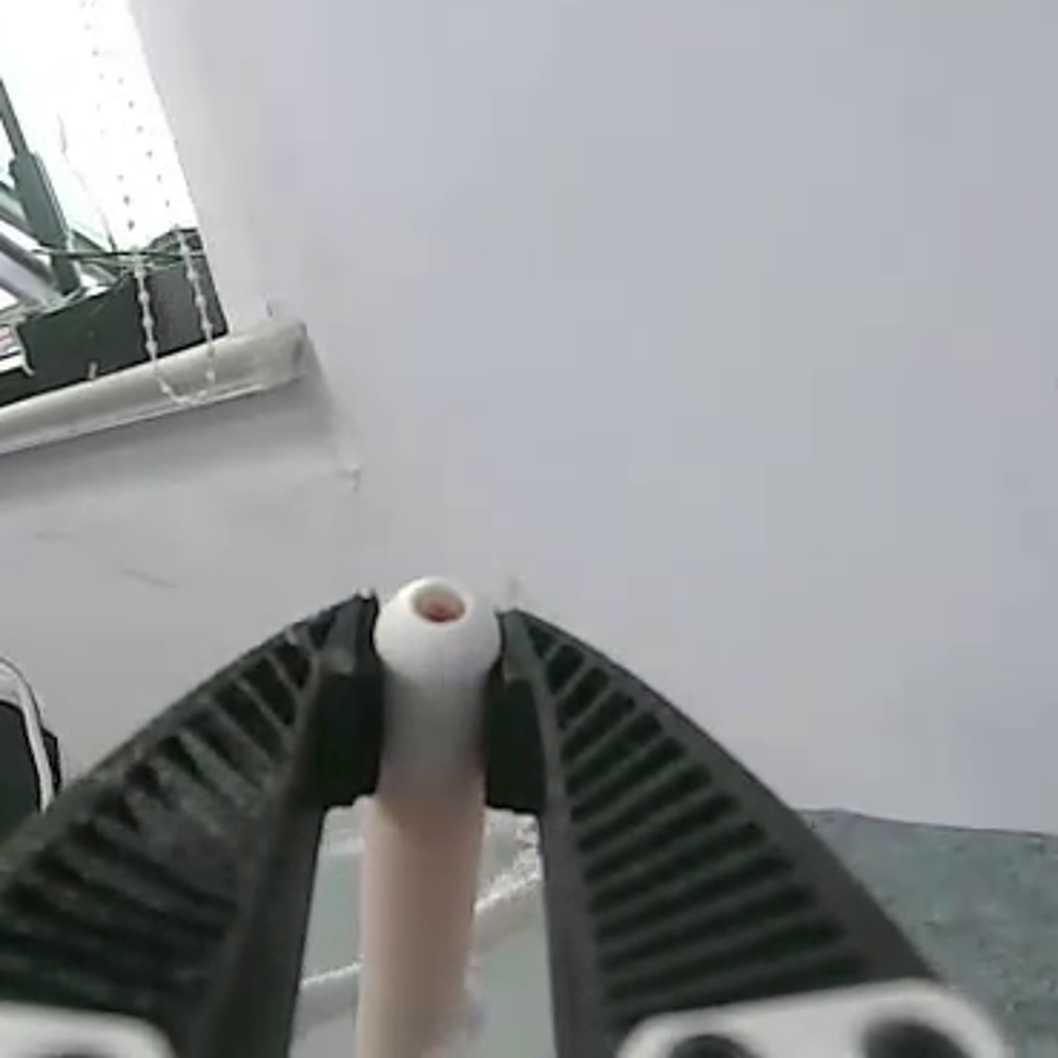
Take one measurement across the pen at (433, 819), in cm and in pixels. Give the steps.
Real size: about 1.2 cm
Endpoints: (366, 816), (486, 823)
Apparent size = sqrt((486 - 366)^2 + (823 - 816)^2) = 120 px
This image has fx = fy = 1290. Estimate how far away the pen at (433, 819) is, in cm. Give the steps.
Depth = focal length * real size / apparent size = 1290 * 1.2 / 120 = 12.9 cm
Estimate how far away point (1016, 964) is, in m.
0.42
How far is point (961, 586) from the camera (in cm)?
54.9
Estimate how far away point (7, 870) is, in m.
0.09
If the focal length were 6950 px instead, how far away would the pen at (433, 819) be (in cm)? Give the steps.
Depth = focal length * real size / apparent size = 6950 * 1.2 / 120 = 69.5 cm
